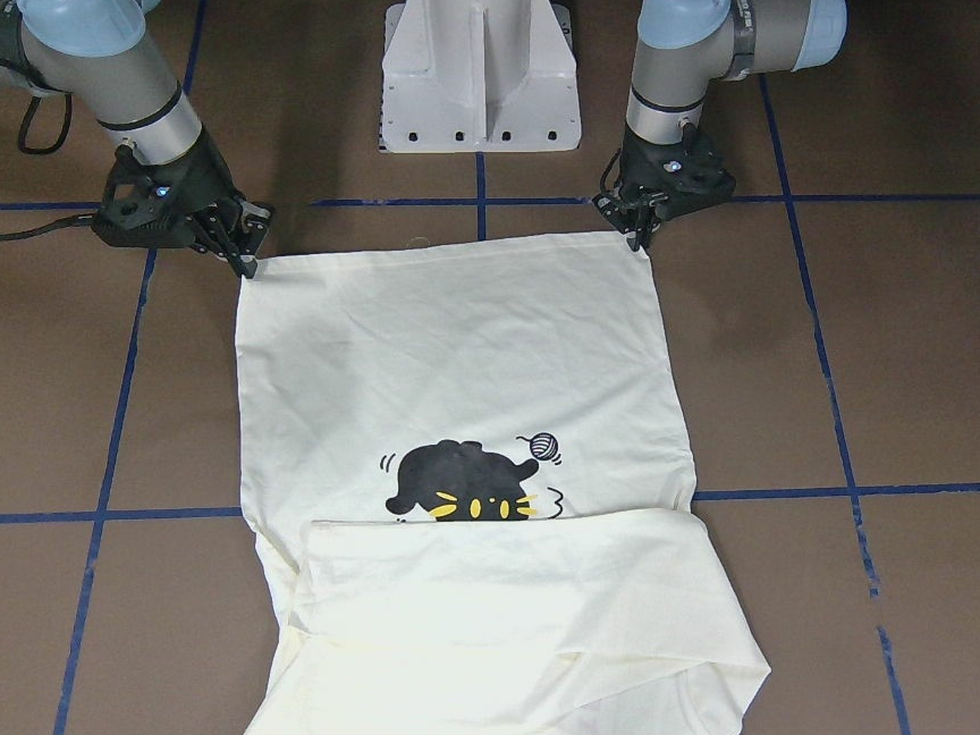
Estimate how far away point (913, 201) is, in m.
1.032
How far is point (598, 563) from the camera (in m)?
0.802
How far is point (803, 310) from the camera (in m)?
0.956
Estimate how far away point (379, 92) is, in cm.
106.6
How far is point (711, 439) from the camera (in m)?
0.881
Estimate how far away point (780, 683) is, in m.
0.773
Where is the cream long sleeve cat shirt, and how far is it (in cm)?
(493, 573), 79.8 cm
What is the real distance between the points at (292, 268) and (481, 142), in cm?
30.0
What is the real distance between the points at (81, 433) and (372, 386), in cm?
31.4
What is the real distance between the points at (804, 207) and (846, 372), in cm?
24.1
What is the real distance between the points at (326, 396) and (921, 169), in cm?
83.8
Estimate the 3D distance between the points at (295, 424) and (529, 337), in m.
0.281
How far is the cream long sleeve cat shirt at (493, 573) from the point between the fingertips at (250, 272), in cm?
42.3
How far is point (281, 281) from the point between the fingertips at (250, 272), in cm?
4.1
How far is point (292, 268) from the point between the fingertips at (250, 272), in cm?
5.6
